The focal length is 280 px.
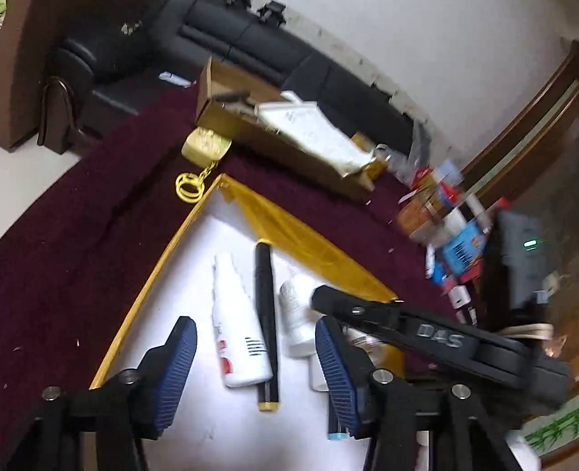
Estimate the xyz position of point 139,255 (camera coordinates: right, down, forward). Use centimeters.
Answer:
(-10.3, 1.3, 17.3)

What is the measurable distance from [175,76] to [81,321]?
4.422 feet

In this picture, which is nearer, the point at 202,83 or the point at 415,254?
the point at 202,83

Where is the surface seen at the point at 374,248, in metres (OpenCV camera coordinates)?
(0.131, 0.018, 0.414)

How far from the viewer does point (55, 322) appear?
0.109m

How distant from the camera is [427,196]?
50.2 cm

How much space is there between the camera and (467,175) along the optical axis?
1.545m

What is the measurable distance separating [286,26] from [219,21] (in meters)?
0.408

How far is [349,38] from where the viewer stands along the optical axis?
4.235 feet

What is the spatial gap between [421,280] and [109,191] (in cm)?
49.3

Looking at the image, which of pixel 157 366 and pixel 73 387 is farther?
pixel 73 387

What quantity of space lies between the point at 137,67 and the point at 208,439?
52.90 inches

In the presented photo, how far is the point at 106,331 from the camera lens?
130 millimetres

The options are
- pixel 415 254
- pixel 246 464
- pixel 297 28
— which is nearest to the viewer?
pixel 246 464

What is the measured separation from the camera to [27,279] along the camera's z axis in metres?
0.109

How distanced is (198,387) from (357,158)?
0.409 metres

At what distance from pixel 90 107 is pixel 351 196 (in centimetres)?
102.6

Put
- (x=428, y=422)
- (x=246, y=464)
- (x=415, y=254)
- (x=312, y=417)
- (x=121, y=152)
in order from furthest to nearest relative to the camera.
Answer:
(x=415, y=254) → (x=121, y=152) → (x=312, y=417) → (x=246, y=464) → (x=428, y=422)

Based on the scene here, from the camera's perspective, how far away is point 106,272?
0.149 meters

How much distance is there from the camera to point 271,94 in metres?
0.460

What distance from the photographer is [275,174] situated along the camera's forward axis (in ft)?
1.173

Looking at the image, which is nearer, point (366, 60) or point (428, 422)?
point (428, 422)

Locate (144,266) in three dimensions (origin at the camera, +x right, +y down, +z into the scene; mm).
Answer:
(-98, 21, 171)
